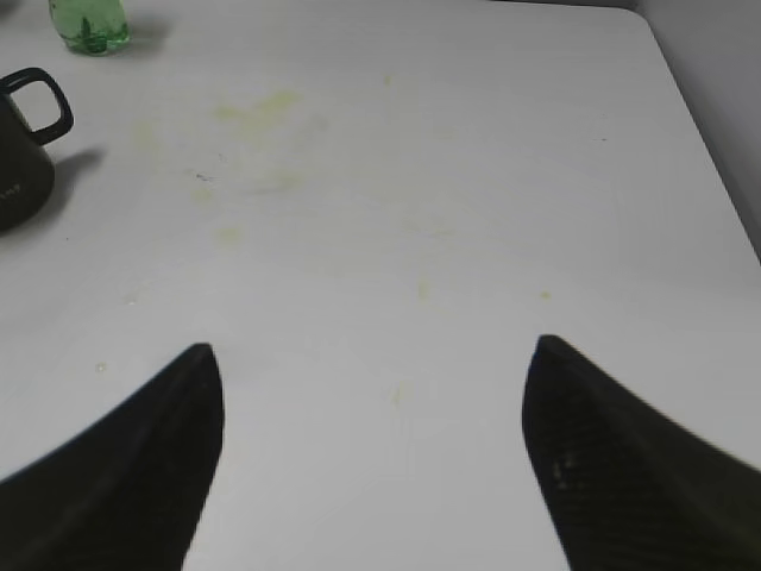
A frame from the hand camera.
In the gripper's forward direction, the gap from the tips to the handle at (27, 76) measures 0.31 metres.
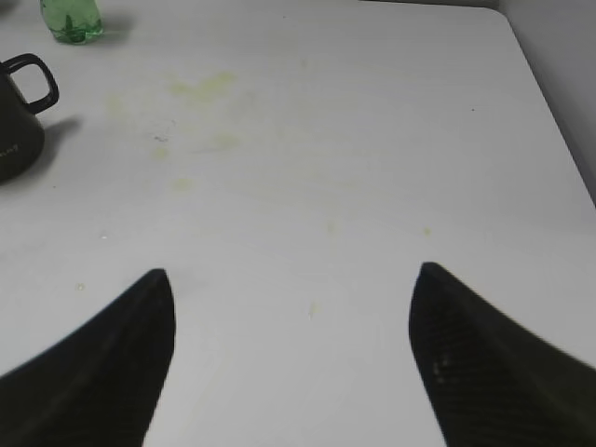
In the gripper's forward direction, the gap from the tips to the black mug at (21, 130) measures 0.29 metres.
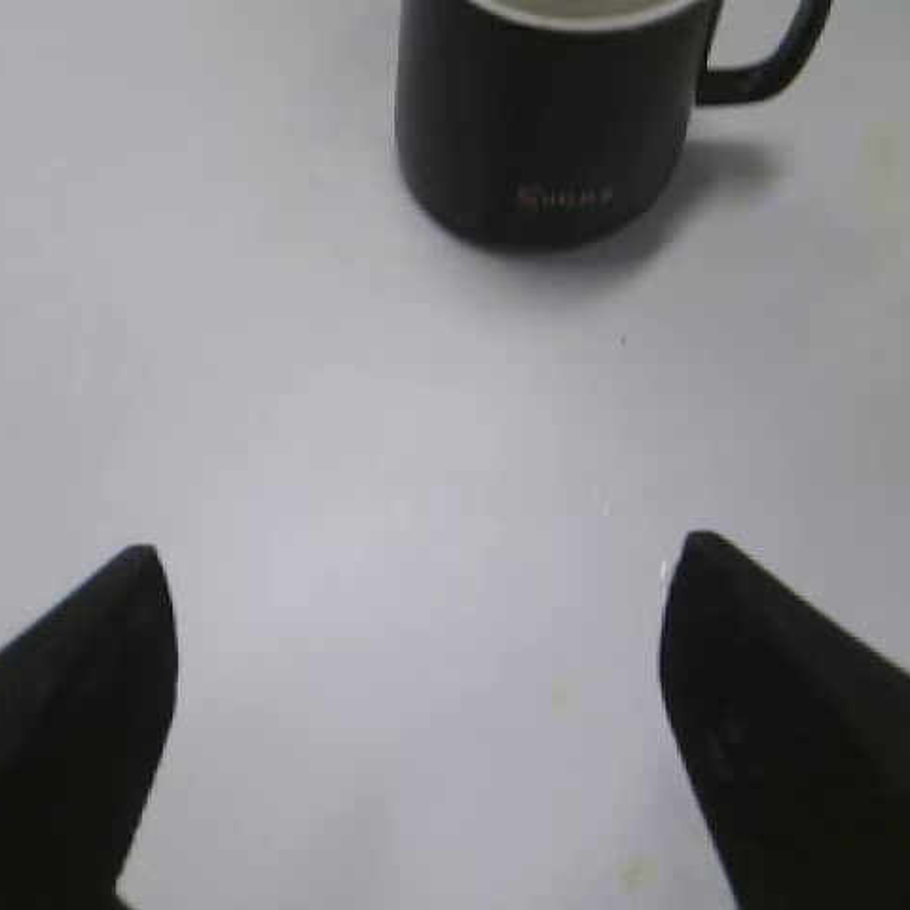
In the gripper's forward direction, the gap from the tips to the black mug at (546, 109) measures 0.14 metres.
